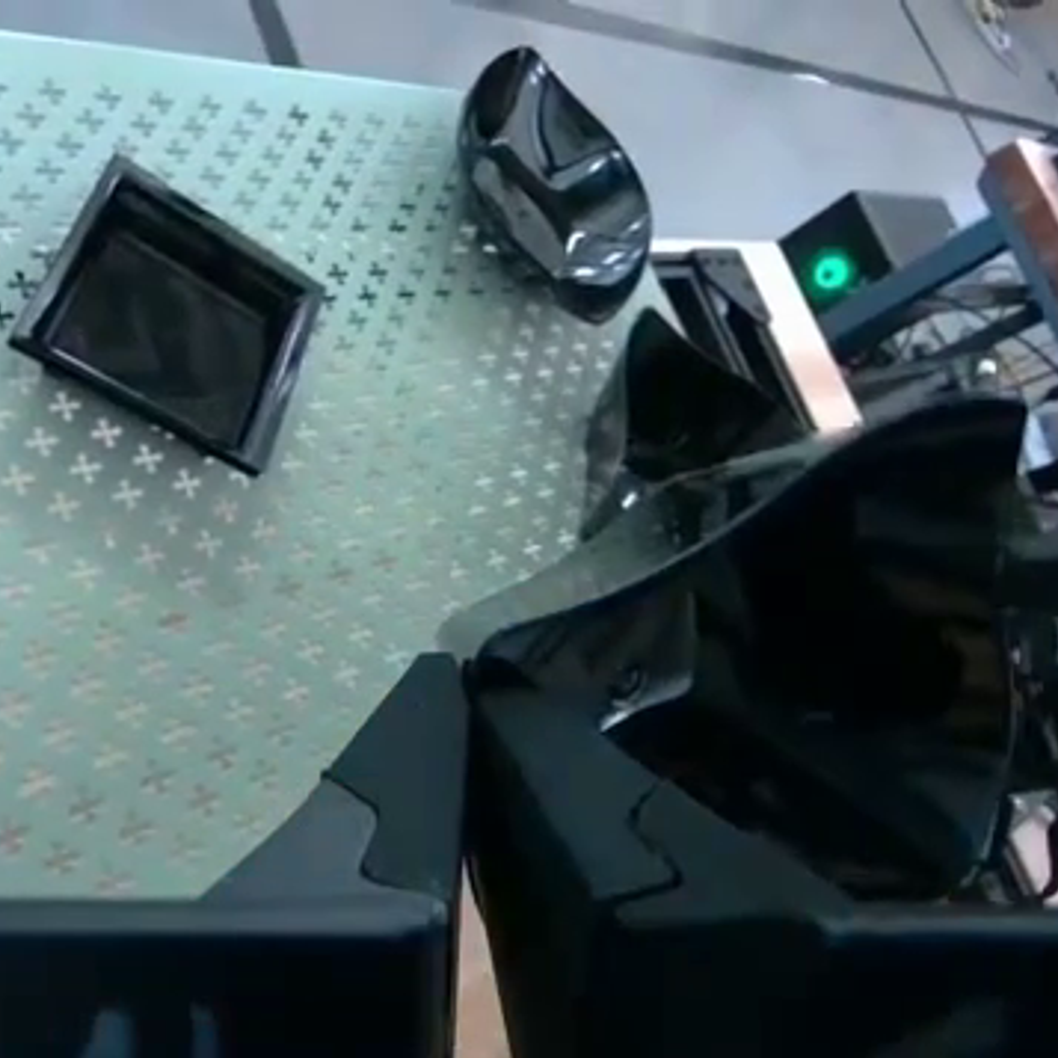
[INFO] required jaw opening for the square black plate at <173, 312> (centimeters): 6.1
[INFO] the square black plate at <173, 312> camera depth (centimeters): 23.3
